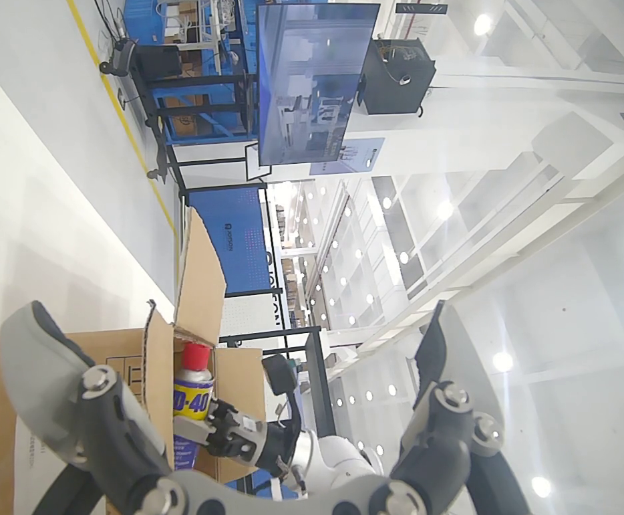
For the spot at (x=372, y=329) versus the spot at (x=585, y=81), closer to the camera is the spot at (x=585, y=81).
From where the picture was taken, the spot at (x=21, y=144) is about 0.30 metres away.
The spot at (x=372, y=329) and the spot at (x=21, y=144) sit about 6.30 metres from each other.
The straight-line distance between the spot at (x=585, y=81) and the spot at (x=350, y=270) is 4.09 metres.
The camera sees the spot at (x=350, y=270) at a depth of 6.35 metres.
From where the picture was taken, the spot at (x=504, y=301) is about 4.88 metres away.
